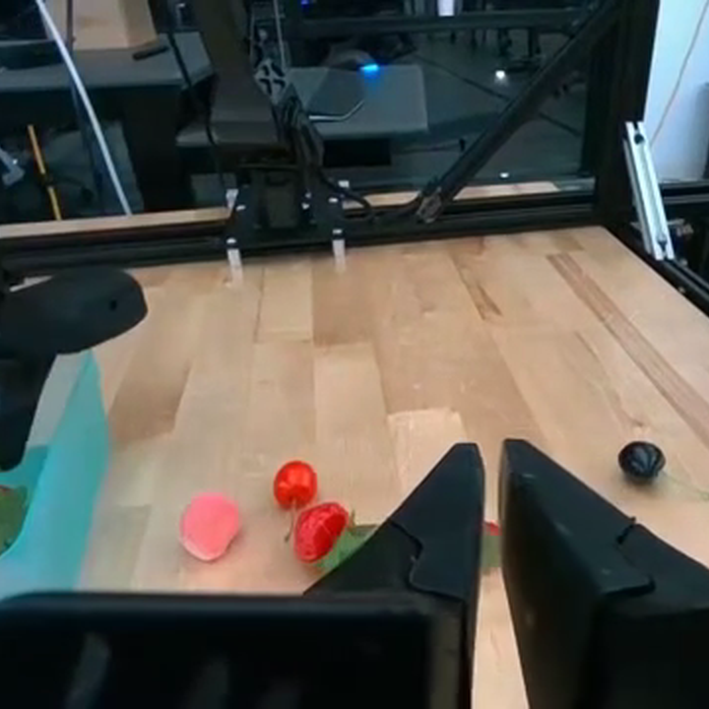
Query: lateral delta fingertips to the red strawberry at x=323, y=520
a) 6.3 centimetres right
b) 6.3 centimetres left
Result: b)
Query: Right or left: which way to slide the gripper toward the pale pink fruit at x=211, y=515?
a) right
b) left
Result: b)
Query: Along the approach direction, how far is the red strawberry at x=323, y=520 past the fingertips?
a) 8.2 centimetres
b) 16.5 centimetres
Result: b)
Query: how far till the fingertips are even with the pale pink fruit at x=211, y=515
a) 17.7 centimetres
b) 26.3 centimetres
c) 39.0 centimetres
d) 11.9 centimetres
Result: a)
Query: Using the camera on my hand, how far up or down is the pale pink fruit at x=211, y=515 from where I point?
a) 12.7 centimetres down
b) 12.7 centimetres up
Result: a)
